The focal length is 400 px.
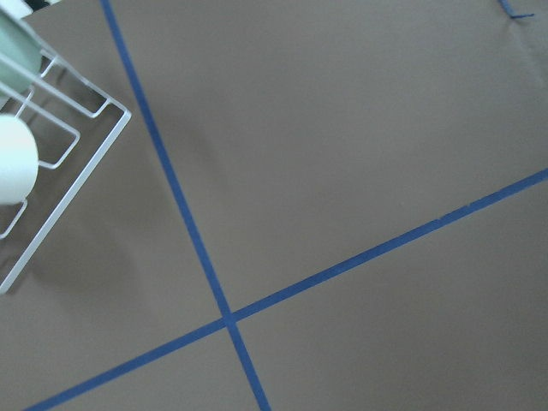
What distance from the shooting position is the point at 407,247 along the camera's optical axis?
402 millimetres

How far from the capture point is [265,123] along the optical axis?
16.65 inches

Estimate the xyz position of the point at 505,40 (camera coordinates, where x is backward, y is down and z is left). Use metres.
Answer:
(-0.427, -0.180, -0.249)

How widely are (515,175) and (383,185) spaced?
13.5cm

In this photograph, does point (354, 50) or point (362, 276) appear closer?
point (362, 276)

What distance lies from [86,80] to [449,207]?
404 millimetres

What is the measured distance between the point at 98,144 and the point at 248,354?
268 mm

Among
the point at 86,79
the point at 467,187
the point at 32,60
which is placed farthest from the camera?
the point at 86,79

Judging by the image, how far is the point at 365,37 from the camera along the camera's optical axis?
0.43 meters

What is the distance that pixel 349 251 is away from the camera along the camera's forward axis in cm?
40.4

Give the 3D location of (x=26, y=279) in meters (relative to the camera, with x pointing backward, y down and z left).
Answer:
(-0.410, 0.074, 0.257)

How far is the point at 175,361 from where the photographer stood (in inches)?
15.58

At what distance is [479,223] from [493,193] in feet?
0.11

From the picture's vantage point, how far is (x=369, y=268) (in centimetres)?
40.1

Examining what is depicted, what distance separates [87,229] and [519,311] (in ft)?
1.45

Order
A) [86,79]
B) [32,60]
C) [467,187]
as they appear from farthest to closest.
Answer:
[86,79]
[467,187]
[32,60]

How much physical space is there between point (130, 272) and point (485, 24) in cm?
46.1

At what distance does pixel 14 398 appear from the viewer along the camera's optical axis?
1.299 ft

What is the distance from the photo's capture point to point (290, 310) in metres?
0.40

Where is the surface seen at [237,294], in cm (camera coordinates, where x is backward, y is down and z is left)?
(-40.2, 8.7, 3.7)

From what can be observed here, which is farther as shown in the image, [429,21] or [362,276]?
[429,21]

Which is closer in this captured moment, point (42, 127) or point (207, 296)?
point (207, 296)

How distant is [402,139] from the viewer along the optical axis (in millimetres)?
416
